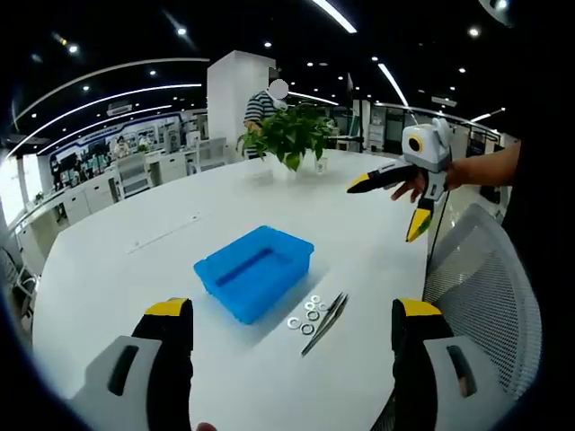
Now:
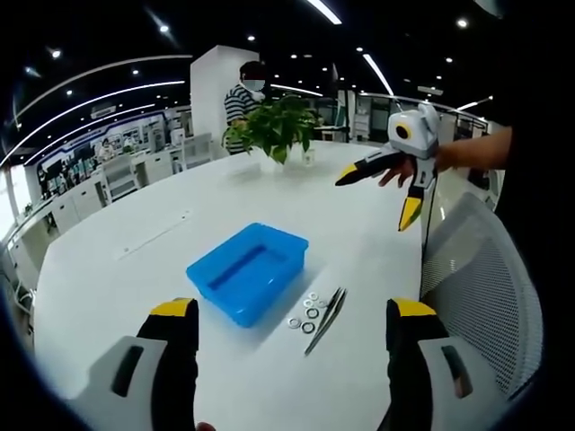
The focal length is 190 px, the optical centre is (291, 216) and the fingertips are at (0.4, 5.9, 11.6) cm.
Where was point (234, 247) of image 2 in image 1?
[242, 248]
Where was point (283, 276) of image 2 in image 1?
[287, 278]
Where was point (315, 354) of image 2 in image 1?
[312, 355]
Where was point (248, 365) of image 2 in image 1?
[246, 362]
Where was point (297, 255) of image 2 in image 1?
[303, 258]
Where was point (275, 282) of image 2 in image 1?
[279, 283]
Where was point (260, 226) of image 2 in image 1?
[268, 229]
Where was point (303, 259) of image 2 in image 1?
[308, 263]
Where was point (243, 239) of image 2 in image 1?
[251, 240]
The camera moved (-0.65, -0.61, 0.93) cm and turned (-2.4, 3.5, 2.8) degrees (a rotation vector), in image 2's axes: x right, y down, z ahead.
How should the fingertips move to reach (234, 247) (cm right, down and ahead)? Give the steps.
Match in image 1: (242, 248)
Lens distortion: small
Without the rotation = (242, 248) rotated by (2.4, -3.5, -2.8) degrees = (231, 243)
Disparity in y = 243 - 247 = -4 px, too small to triangulate
Depth ≈ 32.4 cm
Right of the camera ≈ -10.0 cm
Down from the camera ≈ 5.5 cm
Offset = (right, down, depth) - fingertips = (-10.0, 5.5, 32.4) - (0.4, 5.9, 11.6) = (-10.4, -0.4, 20.8) cm
If I closed now, would that point be between the fingertips? no
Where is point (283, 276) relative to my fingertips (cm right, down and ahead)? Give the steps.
Match in image 1: (287, 278)
Lens distortion: small
Without the rotation = (287, 278) rotated by (2.4, -3.5, -2.8) degrees = (278, 270)
Disparity in y = 270 - 276 = -6 px, too small to triangulate
Depth ≈ 26.4 cm
Right of the camera ≈ -1.2 cm
Down from the camera ≈ 8.6 cm
Offset = (right, down, depth) - fingertips = (-1.2, 8.6, 26.4) - (0.4, 5.9, 11.6) = (-1.6, 2.7, 14.8) cm
If I closed now, would that point be between the fingertips? no
